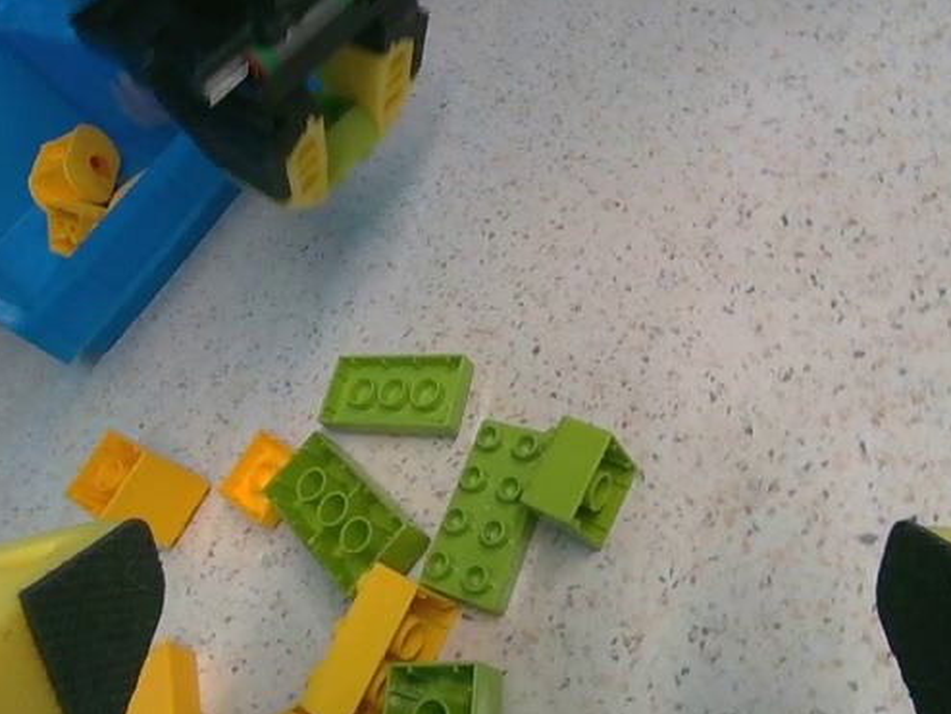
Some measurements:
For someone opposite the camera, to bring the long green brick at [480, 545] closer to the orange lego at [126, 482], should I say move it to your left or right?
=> right
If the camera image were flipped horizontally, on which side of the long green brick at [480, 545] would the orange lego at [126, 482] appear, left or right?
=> right
